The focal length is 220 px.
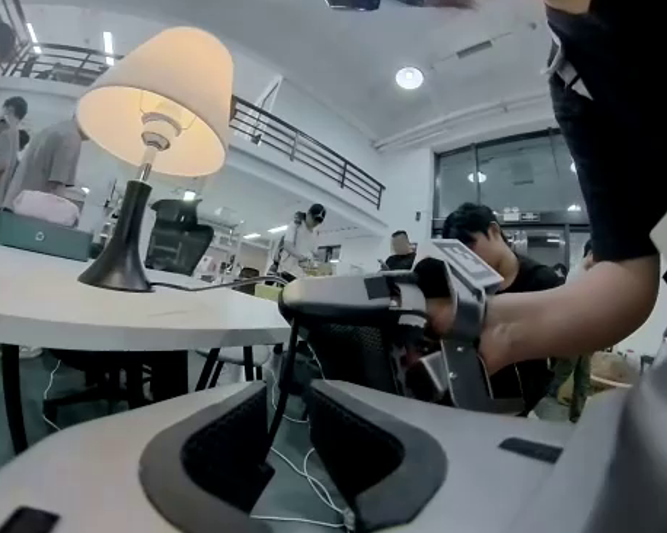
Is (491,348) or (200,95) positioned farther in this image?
(200,95)

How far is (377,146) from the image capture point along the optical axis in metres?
5.28

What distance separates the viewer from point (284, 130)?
144.45 inches

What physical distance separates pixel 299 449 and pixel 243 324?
43.18 inches

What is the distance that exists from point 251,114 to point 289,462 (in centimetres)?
456.3

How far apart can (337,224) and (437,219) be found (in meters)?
2.21

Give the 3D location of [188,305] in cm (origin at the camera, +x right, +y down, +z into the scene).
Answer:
(-14.6, 3.9, 19.1)

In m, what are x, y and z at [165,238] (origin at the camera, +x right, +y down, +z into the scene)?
(-0.850, -0.158, 0.922)

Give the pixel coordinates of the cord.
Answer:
(286, 385)

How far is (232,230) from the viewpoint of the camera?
3.15 metres

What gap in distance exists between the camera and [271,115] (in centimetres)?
332.7

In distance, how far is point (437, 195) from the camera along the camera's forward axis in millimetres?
4731

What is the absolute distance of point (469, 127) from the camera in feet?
13.02

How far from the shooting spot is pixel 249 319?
0.20m

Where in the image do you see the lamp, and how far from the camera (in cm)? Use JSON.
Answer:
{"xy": [156, 108], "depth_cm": 18.6}

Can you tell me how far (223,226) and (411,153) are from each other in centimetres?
453.9

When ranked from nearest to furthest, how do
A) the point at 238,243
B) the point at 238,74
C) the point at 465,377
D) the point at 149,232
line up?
the point at 465,377
the point at 149,232
the point at 238,243
the point at 238,74

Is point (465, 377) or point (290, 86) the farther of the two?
point (290, 86)

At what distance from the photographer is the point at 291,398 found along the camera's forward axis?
4.381 ft
